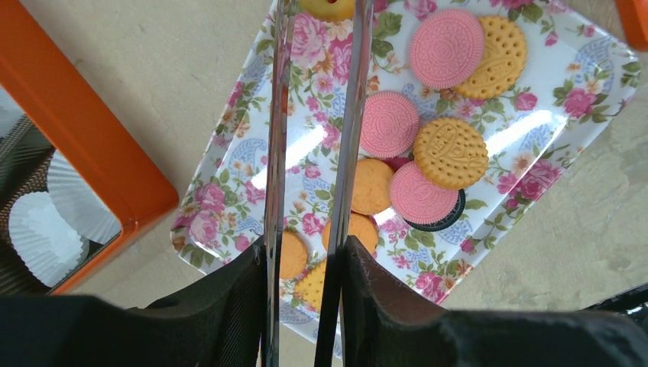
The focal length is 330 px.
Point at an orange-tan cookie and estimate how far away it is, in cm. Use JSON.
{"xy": [451, 153], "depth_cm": 20.2}
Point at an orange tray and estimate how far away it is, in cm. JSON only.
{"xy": [46, 86], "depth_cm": 22.9}
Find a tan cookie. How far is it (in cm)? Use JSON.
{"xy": [498, 72], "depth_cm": 19.7}
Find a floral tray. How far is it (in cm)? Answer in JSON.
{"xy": [545, 118], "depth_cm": 21.0}
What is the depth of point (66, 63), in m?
0.26
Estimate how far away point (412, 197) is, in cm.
22.0
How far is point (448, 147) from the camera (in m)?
0.20
